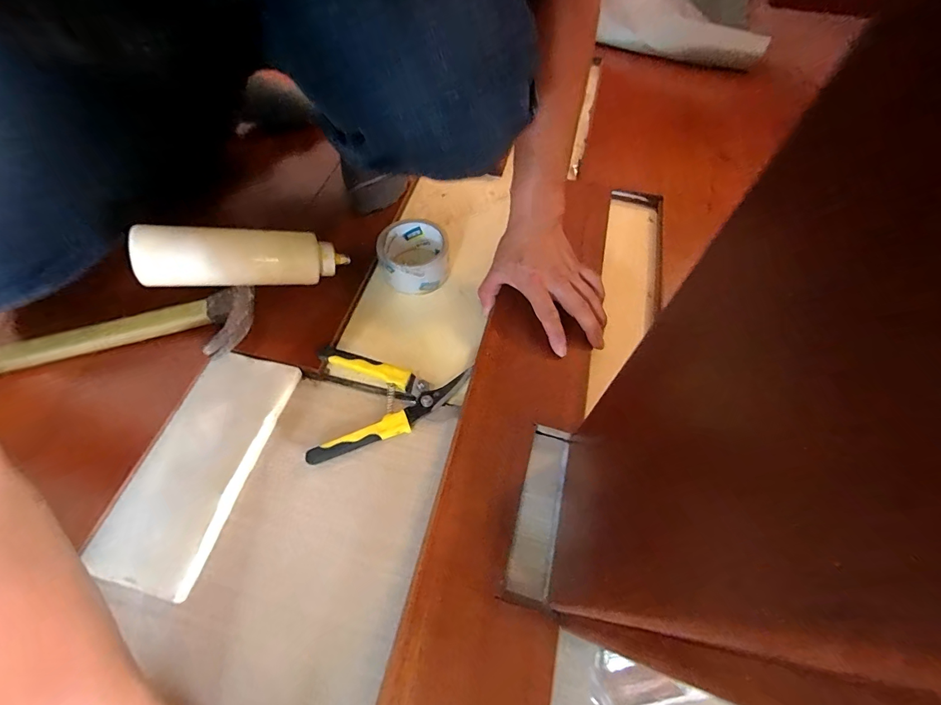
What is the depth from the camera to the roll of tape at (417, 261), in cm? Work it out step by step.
Edges: (412, 220), (412, 294)
Physical span parallel to the image plane ~ 9.8 cm
Span in the image = 294 - 220 = 74 px
Focal length ~ 410 px
Distance from the camera = focal length * physical span / span in the image = 410 * 9.8 / 74 = 54.3 cm
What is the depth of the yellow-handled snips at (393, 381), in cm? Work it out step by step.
Edges: (306, 461), (470, 368)
Physical span parallel to the image plane ~ 20.3 cm
Span in the image = sqrt((470 - 306)**2 + (461 - 368)**2) = 189 px
Distance from the camera = focal length * physical span / span in the image = 410 * 20.3 / 189 = 44.0 cm
